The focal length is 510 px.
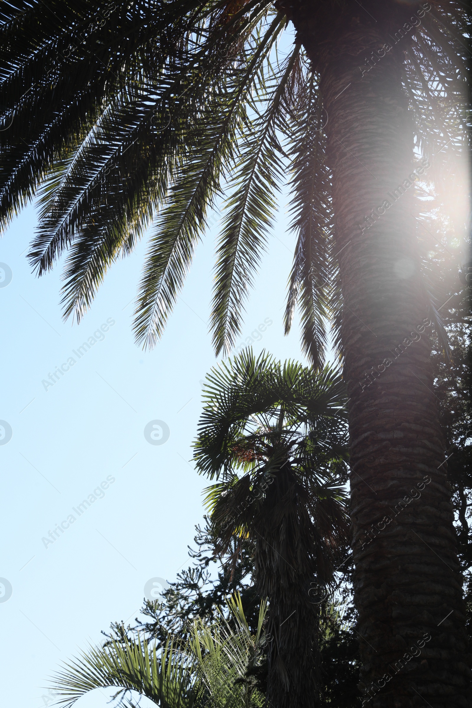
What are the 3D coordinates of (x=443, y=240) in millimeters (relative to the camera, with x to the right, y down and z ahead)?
(3881, -2112, 9539)

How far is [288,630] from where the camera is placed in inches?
258

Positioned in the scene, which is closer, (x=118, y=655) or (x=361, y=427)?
(x=361, y=427)

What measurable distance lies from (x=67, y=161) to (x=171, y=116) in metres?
1.73

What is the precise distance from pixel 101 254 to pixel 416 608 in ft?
18.7

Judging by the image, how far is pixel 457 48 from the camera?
18.7 feet

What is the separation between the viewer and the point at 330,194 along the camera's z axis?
280 inches

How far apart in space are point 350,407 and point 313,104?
17.2 ft

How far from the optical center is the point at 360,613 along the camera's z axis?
103 inches

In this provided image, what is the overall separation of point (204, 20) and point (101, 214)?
2633 mm

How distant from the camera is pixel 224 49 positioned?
239 inches

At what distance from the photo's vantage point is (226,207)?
7.36 meters

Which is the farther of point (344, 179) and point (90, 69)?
point (90, 69)

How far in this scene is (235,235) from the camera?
7.46 m

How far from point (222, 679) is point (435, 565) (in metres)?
3.36

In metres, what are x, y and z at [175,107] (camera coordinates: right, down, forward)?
(-0.70, -2.83, 5.85)

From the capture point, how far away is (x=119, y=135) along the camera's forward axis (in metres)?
5.86

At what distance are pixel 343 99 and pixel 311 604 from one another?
596 cm

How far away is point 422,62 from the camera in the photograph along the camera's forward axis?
6211 mm

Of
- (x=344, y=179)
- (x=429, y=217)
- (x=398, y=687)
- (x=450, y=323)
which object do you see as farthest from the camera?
(x=450, y=323)

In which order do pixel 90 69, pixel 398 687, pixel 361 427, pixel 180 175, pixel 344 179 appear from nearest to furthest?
pixel 398 687 < pixel 361 427 < pixel 344 179 < pixel 90 69 < pixel 180 175

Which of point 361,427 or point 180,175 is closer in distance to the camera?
point 361,427

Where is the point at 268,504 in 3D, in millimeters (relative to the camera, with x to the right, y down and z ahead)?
(469, 2161, 7344)
